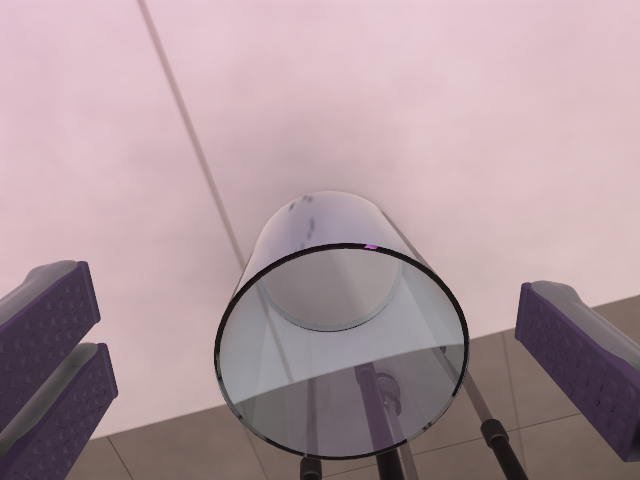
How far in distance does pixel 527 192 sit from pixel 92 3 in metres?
0.225

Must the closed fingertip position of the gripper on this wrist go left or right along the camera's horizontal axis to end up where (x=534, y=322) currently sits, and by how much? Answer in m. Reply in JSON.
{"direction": "right", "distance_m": 0.060}

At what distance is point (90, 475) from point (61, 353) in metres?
1.599

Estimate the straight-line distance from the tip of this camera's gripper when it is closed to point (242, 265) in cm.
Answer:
11.7

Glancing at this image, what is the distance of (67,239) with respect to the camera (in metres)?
0.232

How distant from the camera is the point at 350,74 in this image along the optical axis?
0.209 m

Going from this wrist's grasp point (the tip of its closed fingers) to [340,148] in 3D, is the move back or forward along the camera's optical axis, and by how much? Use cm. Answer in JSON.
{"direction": "forward", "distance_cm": 9.0}

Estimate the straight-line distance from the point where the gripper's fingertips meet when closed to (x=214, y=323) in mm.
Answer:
136

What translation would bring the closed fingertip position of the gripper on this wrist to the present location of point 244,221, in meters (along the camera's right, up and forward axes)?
(-0.037, 0.033, 0.101)

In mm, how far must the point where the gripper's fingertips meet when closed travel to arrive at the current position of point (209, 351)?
148

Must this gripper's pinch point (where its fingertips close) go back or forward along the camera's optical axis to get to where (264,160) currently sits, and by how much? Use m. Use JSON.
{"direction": "forward", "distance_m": 0.091}

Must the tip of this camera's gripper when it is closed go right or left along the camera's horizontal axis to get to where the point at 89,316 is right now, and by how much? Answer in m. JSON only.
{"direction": "left", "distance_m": 0.060}

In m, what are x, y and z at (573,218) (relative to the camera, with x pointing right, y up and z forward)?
(0.135, 0.011, 0.238)

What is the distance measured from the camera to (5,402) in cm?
8.7

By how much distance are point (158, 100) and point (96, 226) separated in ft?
0.241

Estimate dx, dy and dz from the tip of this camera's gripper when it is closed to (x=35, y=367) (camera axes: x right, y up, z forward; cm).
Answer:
(-6.0, -0.5, -3.3)

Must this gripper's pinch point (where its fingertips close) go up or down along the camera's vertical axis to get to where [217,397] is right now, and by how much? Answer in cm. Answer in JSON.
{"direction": "down", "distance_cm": 7.2}

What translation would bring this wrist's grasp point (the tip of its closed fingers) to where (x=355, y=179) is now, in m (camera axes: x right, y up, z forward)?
(0.020, 0.054, 0.095)

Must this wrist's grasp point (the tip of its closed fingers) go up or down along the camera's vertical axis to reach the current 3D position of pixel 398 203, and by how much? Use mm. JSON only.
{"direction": "up", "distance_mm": 42}

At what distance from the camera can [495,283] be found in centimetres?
24.9
